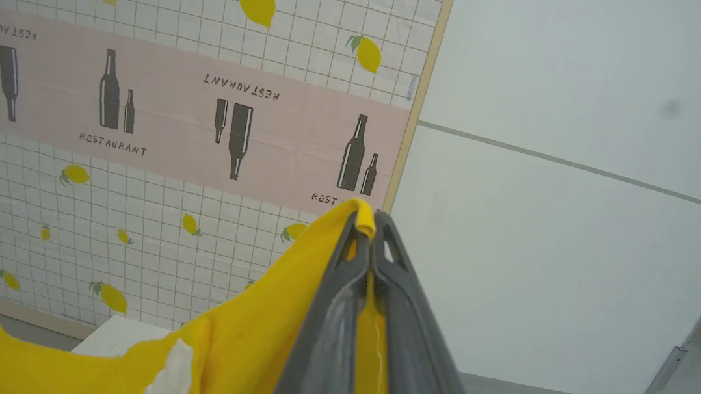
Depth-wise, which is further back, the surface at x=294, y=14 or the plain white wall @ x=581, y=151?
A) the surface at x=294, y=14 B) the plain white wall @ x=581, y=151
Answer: B
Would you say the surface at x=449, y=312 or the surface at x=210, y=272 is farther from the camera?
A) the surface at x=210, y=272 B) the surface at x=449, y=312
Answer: B
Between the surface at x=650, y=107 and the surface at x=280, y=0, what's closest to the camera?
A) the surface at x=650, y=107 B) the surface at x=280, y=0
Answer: B
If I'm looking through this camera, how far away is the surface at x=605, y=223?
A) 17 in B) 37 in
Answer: B
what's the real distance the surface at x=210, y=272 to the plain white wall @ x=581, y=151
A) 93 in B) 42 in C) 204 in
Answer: B
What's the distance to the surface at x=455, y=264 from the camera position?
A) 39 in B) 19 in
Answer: A
